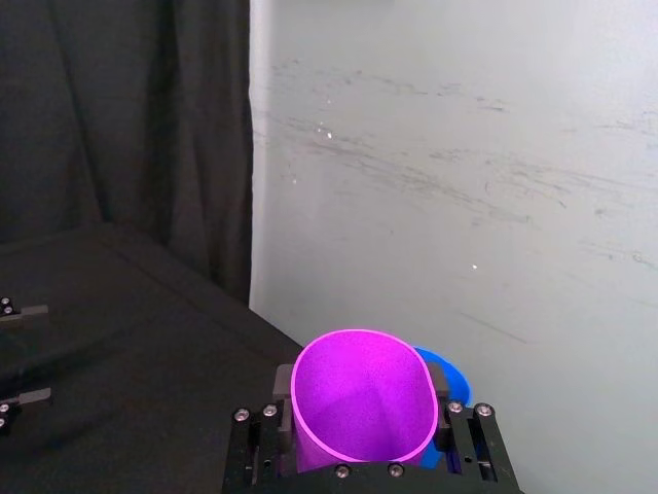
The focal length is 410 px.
(1) The surface at (300, 74) farther than the surface at (197, 275) by? Tell me briefly.
Solution: By about 12.8 centimeters.
(2) The surface at (581, 468) farther than the surface at (584, 241) by? Tell me briefly.
Solution: By about 10.0 centimeters.
(3) The surface at (315, 333) farther than the surface at (582, 279) by? Tell me briefly.
Solution: By about 43.1 centimeters.
(4) What's the distance from my viewpoint to the surface at (575, 287)? Tell me briefly.
Solution: Depth: 54.5 centimeters.
(5) How much is the distance from the surface at (582, 279) to the surface at (300, 74)? Tell me briefly.
Solution: 57.7 centimeters
(6) For the log: distance between the surface at (575, 287) and the surface at (197, 275)? Tell me briefly.
Solution: Just about 54.2 centimeters.
